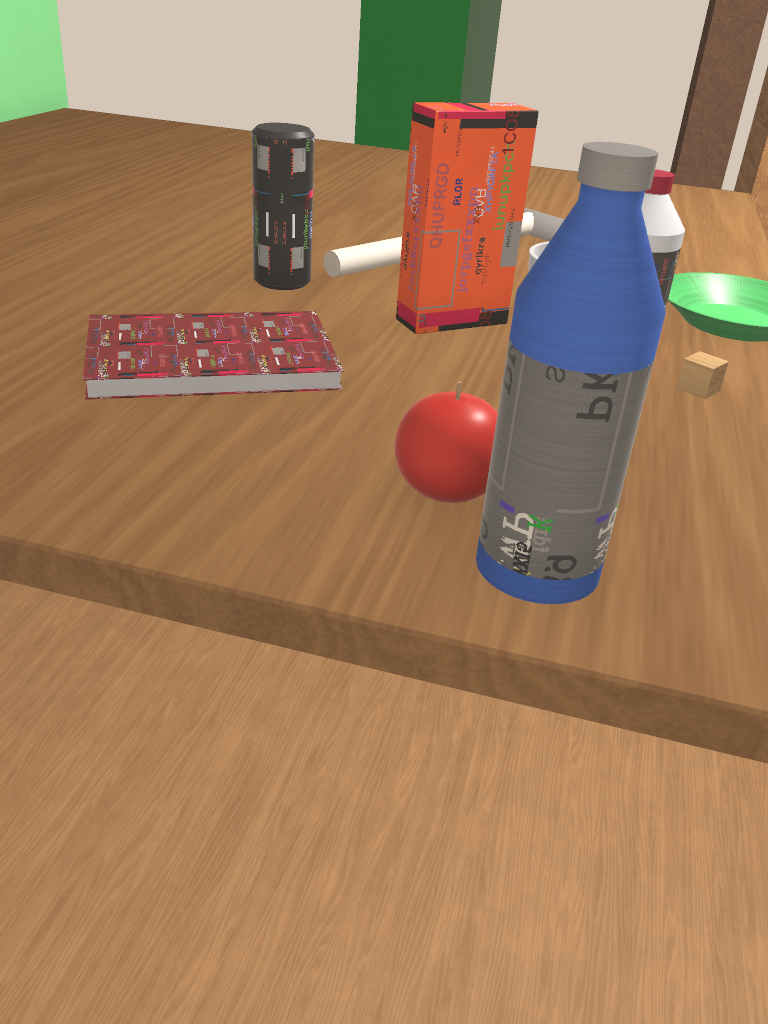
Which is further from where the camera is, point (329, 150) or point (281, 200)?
point (329, 150)

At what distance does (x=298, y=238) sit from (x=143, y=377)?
0.26 m

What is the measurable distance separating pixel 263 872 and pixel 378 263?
722mm

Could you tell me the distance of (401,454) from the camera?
493 millimetres

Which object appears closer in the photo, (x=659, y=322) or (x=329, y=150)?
(x=659, y=322)

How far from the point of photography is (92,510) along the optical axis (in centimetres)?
48.1

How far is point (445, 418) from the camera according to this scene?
0.48 meters

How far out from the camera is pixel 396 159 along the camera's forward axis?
134.0 centimetres

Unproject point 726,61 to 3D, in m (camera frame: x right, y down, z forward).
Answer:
(0.992, -1.304, 2.564)

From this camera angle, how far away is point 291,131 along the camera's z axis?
2.422 feet

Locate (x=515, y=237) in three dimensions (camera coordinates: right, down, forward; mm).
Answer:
(108, -226, 728)

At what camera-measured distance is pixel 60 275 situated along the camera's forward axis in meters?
0.80

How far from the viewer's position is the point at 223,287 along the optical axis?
2.625ft

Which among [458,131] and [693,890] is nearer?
[458,131]

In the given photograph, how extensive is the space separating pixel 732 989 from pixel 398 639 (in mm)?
831

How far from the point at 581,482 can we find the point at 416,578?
0.326 feet

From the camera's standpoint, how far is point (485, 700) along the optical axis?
134.3 cm
